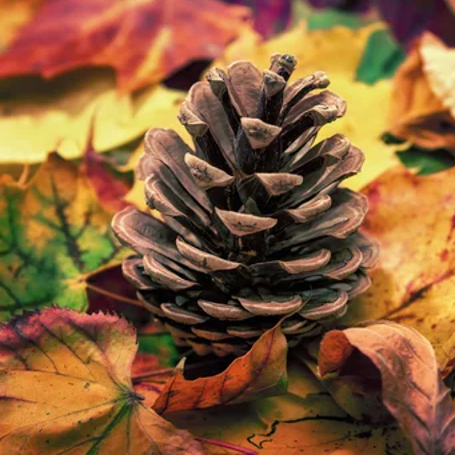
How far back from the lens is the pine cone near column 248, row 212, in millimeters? 290
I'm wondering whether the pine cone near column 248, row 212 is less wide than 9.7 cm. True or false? True
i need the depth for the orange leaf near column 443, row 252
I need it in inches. 12.6
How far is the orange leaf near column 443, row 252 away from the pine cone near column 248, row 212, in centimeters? 5.8
